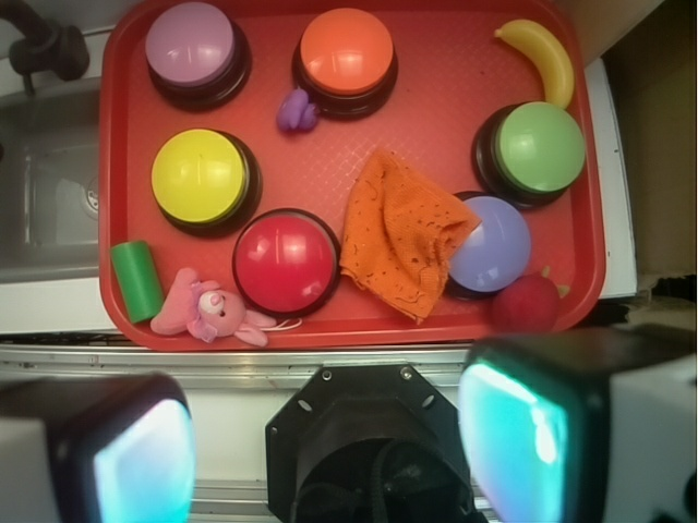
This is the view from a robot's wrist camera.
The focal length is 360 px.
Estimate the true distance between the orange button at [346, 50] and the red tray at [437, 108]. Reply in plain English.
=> About 9.1 centimeters, straight-line.
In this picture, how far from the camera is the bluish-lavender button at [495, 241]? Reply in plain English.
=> I'd say 25.8 centimeters.
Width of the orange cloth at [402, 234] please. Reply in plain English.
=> Somewhere near 9.0 centimeters.
